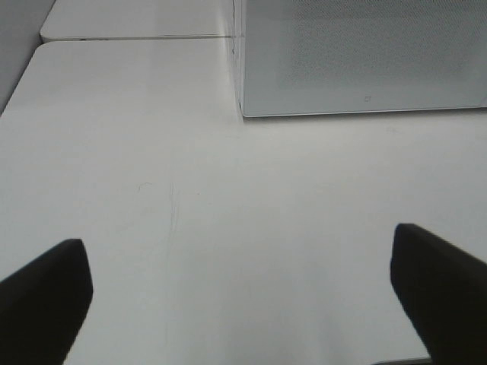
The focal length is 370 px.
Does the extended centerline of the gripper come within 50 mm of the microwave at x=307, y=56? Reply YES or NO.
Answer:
NO
